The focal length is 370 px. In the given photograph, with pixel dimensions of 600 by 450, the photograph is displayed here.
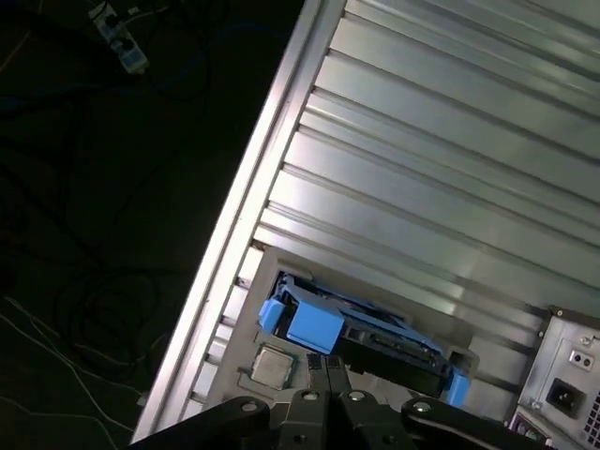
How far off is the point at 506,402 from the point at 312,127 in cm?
33.1

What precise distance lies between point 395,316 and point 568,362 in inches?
6.64

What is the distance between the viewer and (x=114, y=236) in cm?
116.6

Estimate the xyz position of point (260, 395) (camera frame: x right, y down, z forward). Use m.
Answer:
(-0.037, 0.151, 0.339)

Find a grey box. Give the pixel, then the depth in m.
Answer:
(566, 375), 0.330 m

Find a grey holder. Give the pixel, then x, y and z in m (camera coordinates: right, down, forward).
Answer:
(245,331), at (-0.051, 0.095, 0.348)

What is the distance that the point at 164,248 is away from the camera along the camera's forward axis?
3.844 ft

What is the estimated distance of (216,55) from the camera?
1171 millimetres

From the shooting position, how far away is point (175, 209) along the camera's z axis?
3.841 ft

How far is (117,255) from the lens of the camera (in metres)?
1.168

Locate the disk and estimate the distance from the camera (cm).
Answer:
(384, 339), 20.7 cm

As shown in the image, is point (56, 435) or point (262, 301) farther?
point (56, 435)

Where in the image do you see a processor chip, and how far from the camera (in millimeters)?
[272, 367], 337 millimeters

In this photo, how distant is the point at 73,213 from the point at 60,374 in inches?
20.61

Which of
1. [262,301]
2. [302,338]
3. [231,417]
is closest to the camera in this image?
[231,417]

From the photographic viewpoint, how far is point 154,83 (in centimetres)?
116.4

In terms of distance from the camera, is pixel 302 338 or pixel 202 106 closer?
pixel 302 338

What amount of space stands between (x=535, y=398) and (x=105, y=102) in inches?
50.84

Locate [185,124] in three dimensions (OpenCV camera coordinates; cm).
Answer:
(-36.3, -33.5, 117.0)

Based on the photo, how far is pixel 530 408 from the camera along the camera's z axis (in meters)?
0.346

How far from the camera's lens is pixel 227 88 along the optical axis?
117.3 centimetres
